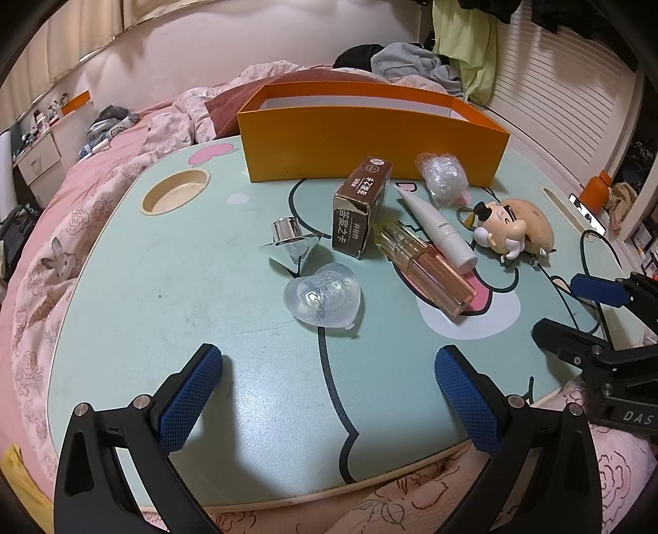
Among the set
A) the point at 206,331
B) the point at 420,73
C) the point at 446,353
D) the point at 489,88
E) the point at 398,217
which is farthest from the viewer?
the point at 420,73

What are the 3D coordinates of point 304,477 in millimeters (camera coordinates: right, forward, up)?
(-10, 82, -86)

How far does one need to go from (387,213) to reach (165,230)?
178 millimetres

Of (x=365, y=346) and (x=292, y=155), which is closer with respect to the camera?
(x=365, y=346)

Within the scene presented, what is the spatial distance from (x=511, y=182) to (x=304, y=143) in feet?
0.79

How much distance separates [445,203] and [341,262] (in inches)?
4.07

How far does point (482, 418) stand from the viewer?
2.48 inches

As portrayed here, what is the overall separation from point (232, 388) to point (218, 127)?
0.44m

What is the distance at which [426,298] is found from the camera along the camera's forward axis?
13.6cm

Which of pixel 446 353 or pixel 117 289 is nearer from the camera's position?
pixel 446 353

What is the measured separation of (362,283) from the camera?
0.469 ft

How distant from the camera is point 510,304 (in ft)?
0.43

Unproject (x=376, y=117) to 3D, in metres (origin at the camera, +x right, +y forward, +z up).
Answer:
(0.036, 0.156, 0.116)

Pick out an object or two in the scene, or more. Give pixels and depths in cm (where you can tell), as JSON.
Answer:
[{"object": "orange box", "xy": [370, 144], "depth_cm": 17.5}, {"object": "amber bottle", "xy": [428, 271], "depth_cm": 13.1}, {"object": "white tube", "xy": [436, 226], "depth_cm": 15.3}, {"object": "clear wrapped ball", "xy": [442, 177]}, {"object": "clear heart", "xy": [322, 302]}, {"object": "mint lap table", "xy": [164, 288], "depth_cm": 14.1}]

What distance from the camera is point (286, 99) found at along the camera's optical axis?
241 mm

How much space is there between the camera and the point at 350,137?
6.69 inches

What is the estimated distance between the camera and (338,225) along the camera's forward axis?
0.14m

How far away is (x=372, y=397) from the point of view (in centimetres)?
10.5
